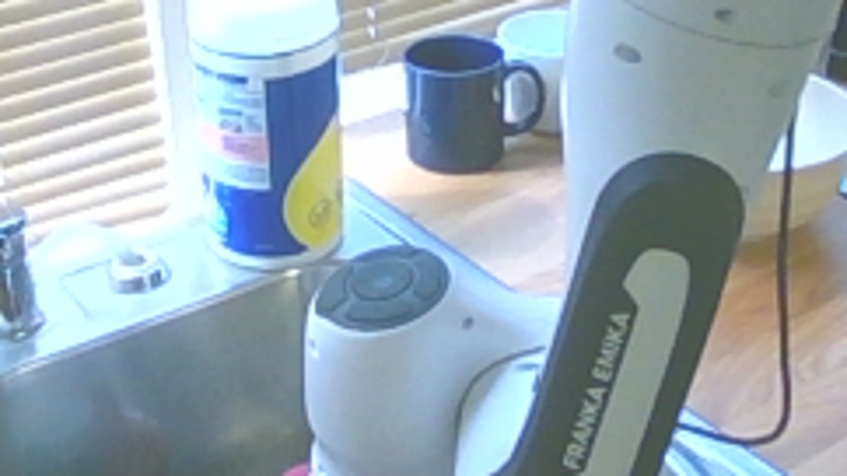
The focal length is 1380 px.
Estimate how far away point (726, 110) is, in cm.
53.0
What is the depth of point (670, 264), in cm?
54.1
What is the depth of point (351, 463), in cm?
71.3
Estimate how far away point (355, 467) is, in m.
0.714
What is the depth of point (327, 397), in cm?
70.2
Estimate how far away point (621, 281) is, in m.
0.532
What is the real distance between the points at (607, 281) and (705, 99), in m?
0.079
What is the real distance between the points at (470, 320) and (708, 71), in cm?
21.3
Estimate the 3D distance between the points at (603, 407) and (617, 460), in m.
0.121
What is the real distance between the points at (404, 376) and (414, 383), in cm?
0.7
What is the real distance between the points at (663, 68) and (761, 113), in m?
0.049
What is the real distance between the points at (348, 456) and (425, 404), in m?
0.053
